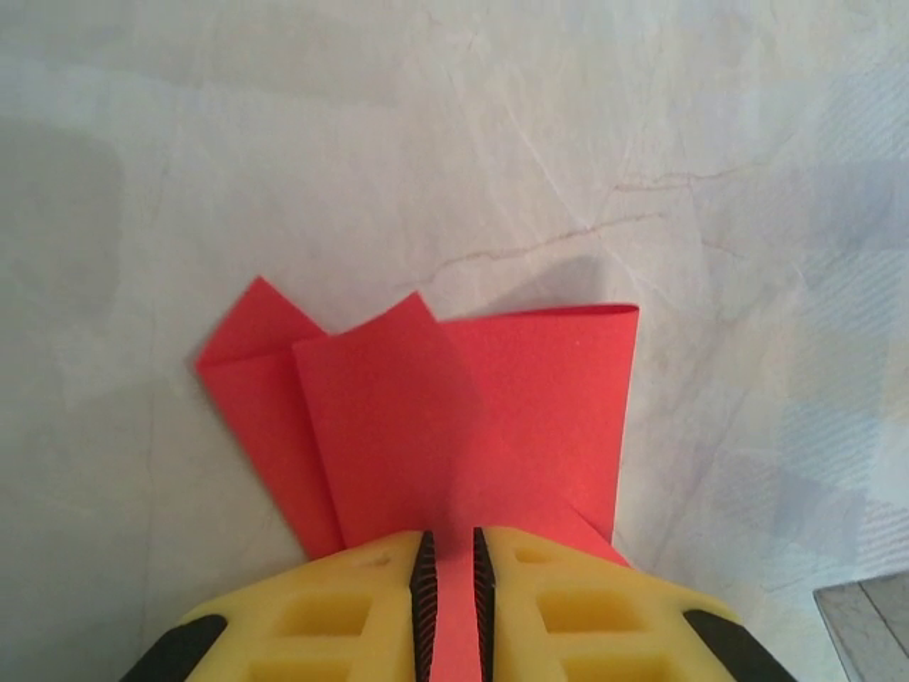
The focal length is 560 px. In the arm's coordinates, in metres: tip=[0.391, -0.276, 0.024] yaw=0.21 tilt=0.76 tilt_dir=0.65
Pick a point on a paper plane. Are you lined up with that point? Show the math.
Paper plane: at (428, 412)
Where the gripper would land if it went straight down: (440, 547)
Error right in the picture ~ -0.003 m
Error up in the picture ~ 0.024 m
Picture right, in the arm's axes = (cos(yaw), sin(yaw)) = (cos(0.21), sin(0.21)) = (0.978, 0.208)
Picture up, in the arm's axes = (-sin(yaw), cos(yaw)) = (-0.208, 0.978)
Move = error right * picture right + error up * picture up = -0.003 * (0.978, 0.208) + 0.024 * (-0.208, 0.978) = (-0.008, 0.023) m
New position = tip + move = (0.391, -0.276) + (-0.008, 0.023) = (0.383, -0.253) m
Distance to move = sqrt((-0.008)**2 + 0.023**2) = 0.024 m
Lined up (within 0.02 m)? 0.024 >= 0.02, so no
